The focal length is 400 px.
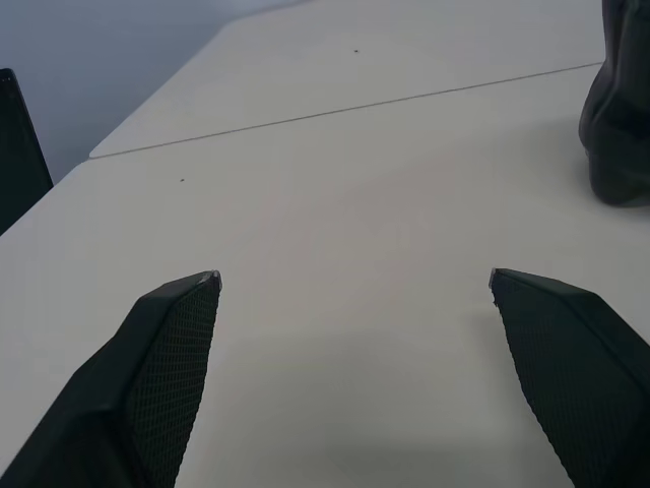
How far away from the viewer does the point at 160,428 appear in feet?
0.213

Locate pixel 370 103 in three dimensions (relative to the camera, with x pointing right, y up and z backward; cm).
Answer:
(2.9, 9.2, -25.5)

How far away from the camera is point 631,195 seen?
137 mm

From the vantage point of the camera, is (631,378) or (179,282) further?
(179,282)

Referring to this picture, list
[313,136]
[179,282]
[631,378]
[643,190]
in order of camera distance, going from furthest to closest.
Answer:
1. [313,136]
2. [643,190]
3. [179,282]
4. [631,378]

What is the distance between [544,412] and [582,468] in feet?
0.037

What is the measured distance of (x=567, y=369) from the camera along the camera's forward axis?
0.071m

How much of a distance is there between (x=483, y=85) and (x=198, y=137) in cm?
19.3

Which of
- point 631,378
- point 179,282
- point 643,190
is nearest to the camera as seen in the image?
point 631,378

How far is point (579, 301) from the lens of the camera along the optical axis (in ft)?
0.235

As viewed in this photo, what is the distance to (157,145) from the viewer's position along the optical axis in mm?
297

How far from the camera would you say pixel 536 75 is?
22.6 centimetres

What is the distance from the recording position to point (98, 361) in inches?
2.42

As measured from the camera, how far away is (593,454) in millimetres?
65

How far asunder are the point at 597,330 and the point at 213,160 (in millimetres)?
231

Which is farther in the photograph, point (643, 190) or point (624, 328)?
point (643, 190)

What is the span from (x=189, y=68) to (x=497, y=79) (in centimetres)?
35.4

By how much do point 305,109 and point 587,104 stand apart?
173 mm

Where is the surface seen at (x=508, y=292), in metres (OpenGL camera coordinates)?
(0.043, -0.011, -0.093)

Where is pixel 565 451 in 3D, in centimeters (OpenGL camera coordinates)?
(4.4, -3.7, -7.2)

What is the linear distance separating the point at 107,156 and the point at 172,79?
0.564ft

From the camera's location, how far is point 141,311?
0.071m
